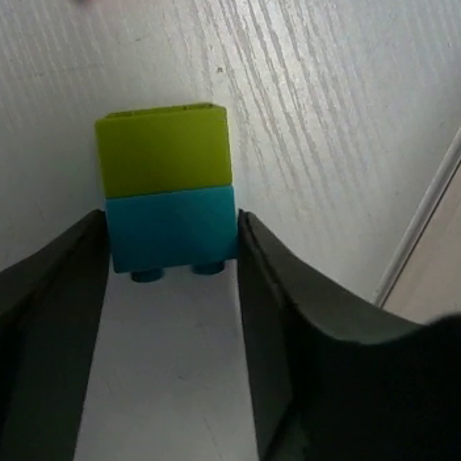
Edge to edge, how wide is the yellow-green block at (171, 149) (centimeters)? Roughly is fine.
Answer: 2 cm
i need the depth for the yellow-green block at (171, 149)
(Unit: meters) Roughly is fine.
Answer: 0.12 m
